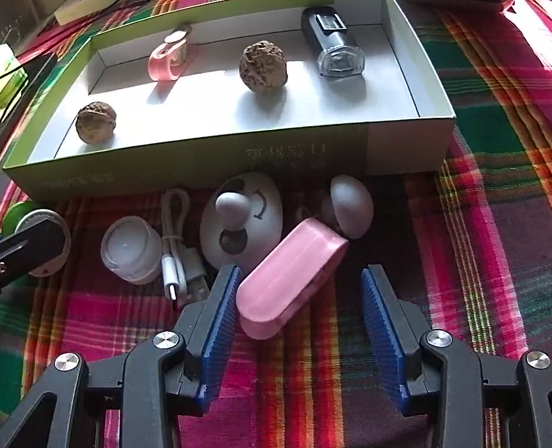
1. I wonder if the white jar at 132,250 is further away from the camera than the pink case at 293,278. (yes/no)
yes
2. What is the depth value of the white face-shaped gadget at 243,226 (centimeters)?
12.9cm
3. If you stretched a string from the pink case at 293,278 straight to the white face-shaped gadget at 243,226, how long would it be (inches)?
1.1in
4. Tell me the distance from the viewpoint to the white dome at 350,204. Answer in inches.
4.9in
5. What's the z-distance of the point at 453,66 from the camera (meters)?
0.186m
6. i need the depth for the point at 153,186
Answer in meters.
0.161m
